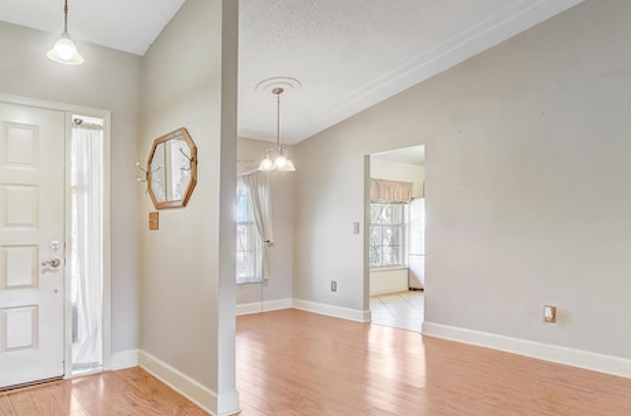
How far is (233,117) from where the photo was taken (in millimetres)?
2686

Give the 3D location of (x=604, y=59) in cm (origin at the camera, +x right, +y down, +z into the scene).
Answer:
(249, -128, 371)

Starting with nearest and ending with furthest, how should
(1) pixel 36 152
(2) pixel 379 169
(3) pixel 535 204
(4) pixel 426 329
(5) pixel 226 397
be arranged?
(5) pixel 226 397
(1) pixel 36 152
(3) pixel 535 204
(4) pixel 426 329
(2) pixel 379 169

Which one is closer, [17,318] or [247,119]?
[17,318]

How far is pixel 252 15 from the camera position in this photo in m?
3.38

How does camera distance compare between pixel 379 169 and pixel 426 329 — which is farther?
pixel 379 169

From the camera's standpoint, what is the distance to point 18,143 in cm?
300

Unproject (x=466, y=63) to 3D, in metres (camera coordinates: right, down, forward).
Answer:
(1.63, -1.57, 4.59)

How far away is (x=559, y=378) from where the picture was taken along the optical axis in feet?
11.3

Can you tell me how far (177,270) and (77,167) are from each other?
4.34ft

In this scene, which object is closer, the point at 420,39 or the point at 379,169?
the point at 420,39

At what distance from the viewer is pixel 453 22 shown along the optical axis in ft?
12.7

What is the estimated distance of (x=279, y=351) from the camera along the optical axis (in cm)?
405

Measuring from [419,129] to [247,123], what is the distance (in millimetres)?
2289

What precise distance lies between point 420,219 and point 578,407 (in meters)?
5.66

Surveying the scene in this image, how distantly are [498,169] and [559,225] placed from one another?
0.79m

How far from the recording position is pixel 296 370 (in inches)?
138

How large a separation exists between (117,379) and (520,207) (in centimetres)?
404

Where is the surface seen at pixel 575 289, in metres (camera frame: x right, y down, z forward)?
(2.33, 0.74, 3.78)

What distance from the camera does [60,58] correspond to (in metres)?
2.22

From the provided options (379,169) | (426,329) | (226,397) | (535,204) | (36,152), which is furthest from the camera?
(379,169)

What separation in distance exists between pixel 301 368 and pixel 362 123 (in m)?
3.39

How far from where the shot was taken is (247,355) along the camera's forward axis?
3.90 meters
